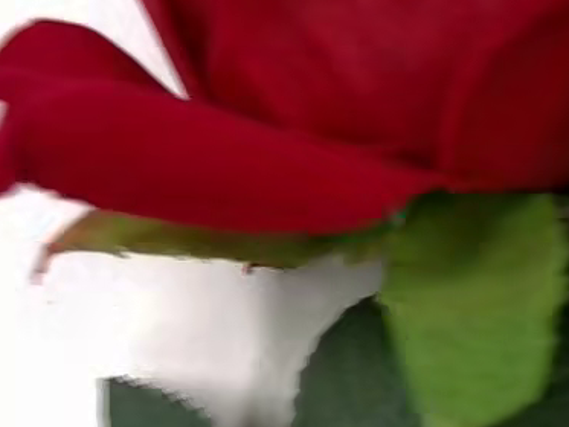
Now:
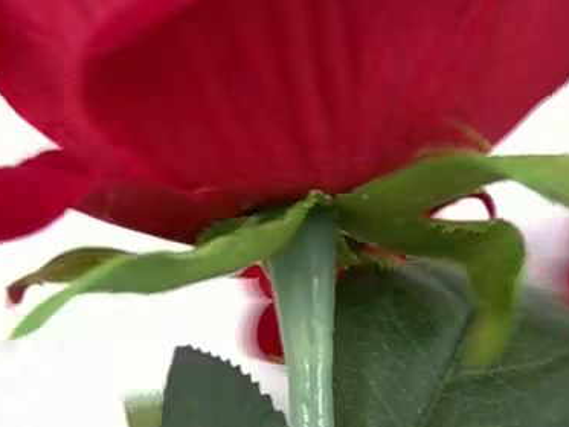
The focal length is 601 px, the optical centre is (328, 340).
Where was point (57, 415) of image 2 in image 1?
out of view
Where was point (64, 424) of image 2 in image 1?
out of view
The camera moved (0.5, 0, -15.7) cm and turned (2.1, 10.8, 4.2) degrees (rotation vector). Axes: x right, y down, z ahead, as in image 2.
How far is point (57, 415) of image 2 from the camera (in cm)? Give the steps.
In image 1: out of view, so can't triangulate
Depth ~ 24.2 cm
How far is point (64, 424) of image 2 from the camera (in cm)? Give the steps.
In image 1: out of view, so can't triangulate
Depth ~ 24.3 cm
